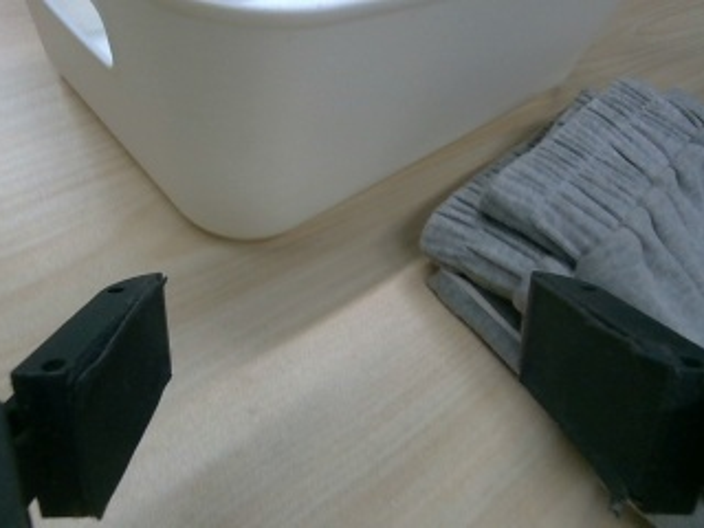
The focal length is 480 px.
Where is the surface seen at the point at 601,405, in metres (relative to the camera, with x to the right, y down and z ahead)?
(0.039, 0.022, 0.079)

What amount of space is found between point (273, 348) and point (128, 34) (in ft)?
0.344

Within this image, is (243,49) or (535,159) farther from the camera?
(535,159)

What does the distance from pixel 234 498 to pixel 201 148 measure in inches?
4.06

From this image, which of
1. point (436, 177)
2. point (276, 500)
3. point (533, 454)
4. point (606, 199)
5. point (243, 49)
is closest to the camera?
point (243, 49)

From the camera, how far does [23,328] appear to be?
0.480ft

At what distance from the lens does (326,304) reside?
0.176 metres

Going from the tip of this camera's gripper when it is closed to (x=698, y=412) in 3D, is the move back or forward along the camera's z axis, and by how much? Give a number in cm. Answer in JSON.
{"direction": "back", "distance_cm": 4.6}

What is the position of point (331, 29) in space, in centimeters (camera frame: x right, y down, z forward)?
(-0.5, -5.7, 11.6)

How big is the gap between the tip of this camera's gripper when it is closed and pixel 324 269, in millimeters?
73

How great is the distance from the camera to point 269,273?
7.05 inches

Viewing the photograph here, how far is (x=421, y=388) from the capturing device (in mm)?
163

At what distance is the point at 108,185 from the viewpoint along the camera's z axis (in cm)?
19.0

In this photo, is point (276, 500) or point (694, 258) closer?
point (276, 500)

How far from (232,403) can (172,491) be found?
2.9 centimetres

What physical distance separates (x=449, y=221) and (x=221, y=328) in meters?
0.090

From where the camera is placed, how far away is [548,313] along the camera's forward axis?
0.091 meters

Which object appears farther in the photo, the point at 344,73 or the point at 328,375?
the point at 328,375

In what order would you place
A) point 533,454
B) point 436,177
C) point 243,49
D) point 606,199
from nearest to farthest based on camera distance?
point 243,49 → point 533,454 → point 606,199 → point 436,177

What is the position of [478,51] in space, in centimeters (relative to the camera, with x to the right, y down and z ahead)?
(4.5, -7.7, 17.6)

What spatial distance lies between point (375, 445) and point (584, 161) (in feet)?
0.448

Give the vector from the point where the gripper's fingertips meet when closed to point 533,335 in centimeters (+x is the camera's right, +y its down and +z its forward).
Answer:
(3.6, 0.6, -1.9)

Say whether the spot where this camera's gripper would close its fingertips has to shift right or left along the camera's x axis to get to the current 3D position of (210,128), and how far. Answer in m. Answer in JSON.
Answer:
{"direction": "left", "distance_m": 0.040}

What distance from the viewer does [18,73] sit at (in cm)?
22.4

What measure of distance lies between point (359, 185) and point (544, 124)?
0.462ft

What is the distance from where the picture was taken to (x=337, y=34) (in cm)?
11.8

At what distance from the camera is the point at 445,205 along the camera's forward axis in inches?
7.20
